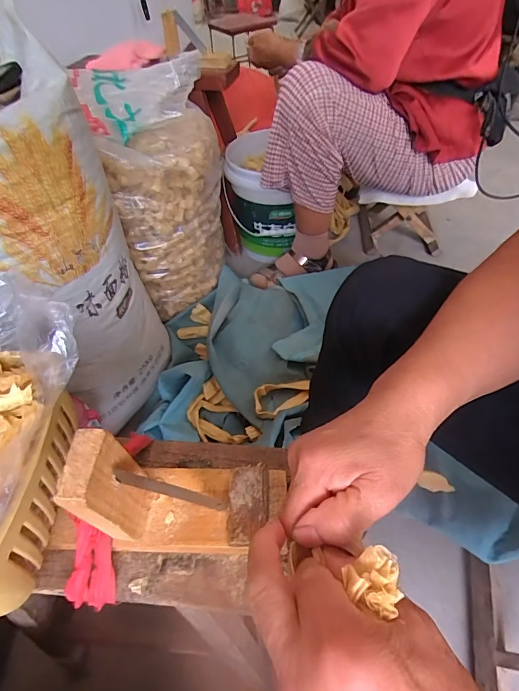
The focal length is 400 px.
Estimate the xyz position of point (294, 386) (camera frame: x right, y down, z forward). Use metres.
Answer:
(0.064, 0.075, 0.721)

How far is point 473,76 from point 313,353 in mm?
611

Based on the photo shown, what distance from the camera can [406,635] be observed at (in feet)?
0.535

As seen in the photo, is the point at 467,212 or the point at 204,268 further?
the point at 467,212

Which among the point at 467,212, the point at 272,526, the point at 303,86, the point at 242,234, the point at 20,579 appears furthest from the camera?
the point at 467,212

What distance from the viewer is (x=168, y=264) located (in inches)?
32.00

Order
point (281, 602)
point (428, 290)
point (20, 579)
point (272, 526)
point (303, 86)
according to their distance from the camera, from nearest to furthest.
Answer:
point (281, 602) → point (272, 526) → point (20, 579) → point (428, 290) → point (303, 86)

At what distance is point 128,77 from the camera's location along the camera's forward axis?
2.387ft

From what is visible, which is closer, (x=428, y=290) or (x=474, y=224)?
(x=428, y=290)

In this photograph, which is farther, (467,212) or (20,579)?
(467,212)

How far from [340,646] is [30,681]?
0.615m

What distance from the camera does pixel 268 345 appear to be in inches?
30.86

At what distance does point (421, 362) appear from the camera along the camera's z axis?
0.269m

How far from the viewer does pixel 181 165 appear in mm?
723

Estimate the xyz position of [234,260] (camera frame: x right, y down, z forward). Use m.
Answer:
(-0.072, -0.241, 1.121)

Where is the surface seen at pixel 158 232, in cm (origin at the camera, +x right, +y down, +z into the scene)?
(-19.5, -21.8, 76.3)

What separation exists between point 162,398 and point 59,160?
1.444 ft

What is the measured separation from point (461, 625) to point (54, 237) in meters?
0.747

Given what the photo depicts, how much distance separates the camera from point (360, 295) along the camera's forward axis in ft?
1.163

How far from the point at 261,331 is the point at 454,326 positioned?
53.4cm

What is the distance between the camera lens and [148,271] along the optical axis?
2.645 ft

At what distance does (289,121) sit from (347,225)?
49.3 cm

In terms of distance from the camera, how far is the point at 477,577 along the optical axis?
1.854ft
